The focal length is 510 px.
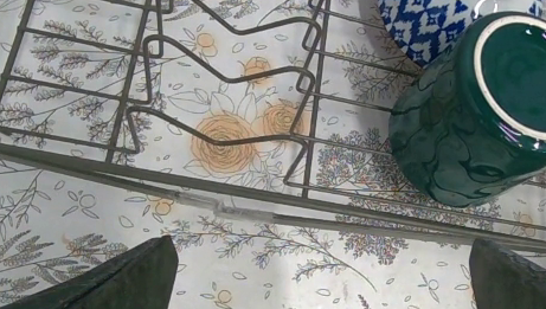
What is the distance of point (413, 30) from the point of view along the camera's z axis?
321 millimetres

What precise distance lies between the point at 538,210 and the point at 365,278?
0.14 meters

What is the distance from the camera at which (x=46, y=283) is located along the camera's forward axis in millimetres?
282

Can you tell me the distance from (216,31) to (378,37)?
4.50 inches

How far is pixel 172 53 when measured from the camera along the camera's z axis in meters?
0.34

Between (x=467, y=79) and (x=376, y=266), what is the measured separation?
133 millimetres

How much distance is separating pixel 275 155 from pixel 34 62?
153mm

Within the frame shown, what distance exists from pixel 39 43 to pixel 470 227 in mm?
293

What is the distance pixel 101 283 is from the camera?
0.11m

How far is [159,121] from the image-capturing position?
321mm

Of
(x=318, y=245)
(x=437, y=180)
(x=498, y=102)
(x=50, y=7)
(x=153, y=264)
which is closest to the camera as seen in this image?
(x=153, y=264)

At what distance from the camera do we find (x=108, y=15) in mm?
338

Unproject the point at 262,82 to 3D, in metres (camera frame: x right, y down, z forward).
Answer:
(-0.006, -0.047, 0.340)

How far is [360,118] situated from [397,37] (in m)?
0.06

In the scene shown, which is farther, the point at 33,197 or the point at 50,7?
the point at 50,7

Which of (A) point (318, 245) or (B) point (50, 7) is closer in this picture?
(A) point (318, 245)

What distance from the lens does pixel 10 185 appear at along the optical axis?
29.6 centimetres

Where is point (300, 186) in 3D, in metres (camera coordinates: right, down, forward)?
(0.017, 0.020, 0.306)

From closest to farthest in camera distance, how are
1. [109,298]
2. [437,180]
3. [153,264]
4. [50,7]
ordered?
1. [109,298]
2. [153,264]
3. [437,180]
4. [50,7]

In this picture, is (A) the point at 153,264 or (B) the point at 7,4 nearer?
(A) the point at 153,264

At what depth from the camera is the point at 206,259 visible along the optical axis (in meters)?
0.30

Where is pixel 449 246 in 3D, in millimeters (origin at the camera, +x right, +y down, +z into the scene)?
(117, 61, 323)

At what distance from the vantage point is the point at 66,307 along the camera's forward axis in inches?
3.69
